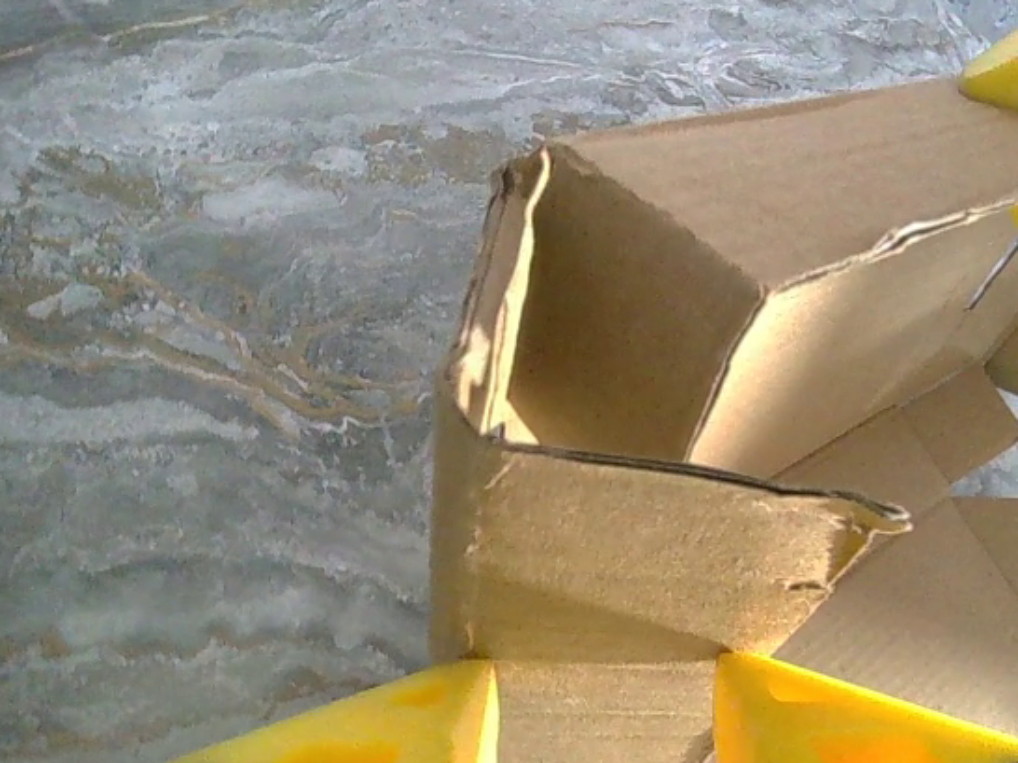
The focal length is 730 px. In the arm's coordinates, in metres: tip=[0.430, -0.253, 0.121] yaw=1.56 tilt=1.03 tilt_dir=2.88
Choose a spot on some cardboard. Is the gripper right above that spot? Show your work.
Cardboard: pixel (703, 472)
Going straight down, the gripper lands at: (601, 698)
Gap right in the picture ≈ -0.004 m
Gap up in the picture ≈ 0.014 m
Picture right, in the arm's axes = (cos(yaw), sin(yaw)) = (cos(1.56), sin(1.56)) = (0.011, 1.000)
Picture up, in the arm's axes = (-sin(yaw), cos(yaw)) = (-1.000, 0.011)
Move = gap right · picture right + gap up · picture up = -0.004 · (0.011, 1.000) + 0.014 · (-1.000, 0.011) = (-0.014, -0.004) m
New position = tip + move = (0.430, -0.253) + (-0.014, -0.004) = (0.416, -0.257) m
Length of the move = √((-0.014)² + (-0.004)²) = 0.015 m
Lined up (within 0.02 m)? 0.015 < 0.02, so yes
